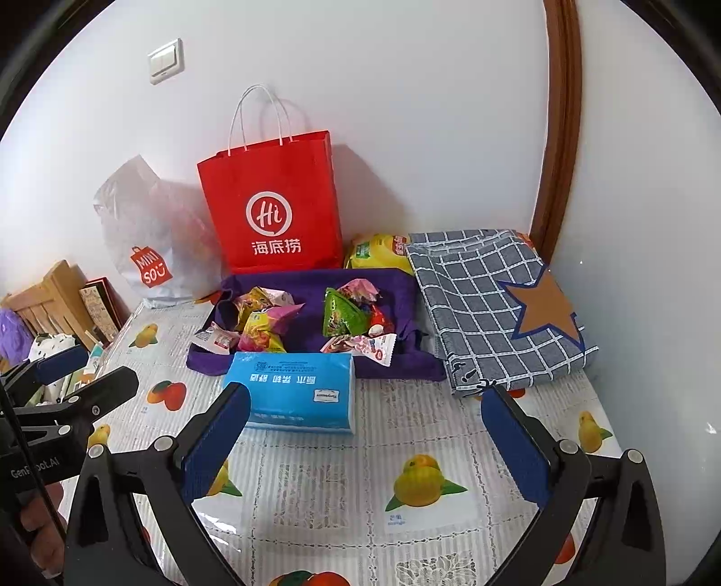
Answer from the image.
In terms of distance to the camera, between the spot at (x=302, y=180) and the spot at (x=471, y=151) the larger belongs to the spot at (x=471, y=151).
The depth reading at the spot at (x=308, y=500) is 23.6 centimeters.
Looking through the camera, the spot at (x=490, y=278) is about 46.7 centimeters away.
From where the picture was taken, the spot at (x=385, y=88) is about 38.3 centimeters away.
